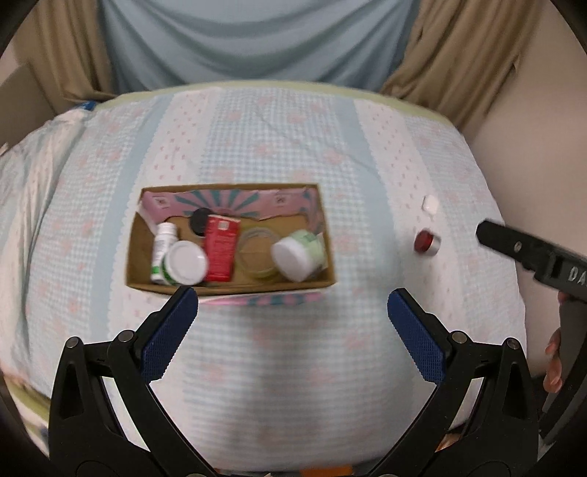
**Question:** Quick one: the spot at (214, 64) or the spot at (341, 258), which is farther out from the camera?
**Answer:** spot at (214, 64)

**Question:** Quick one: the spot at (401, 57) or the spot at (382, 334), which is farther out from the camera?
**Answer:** spot at (401, 57)

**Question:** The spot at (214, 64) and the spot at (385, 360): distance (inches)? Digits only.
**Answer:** 39.2

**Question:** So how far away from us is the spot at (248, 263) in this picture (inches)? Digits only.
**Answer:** 14.1

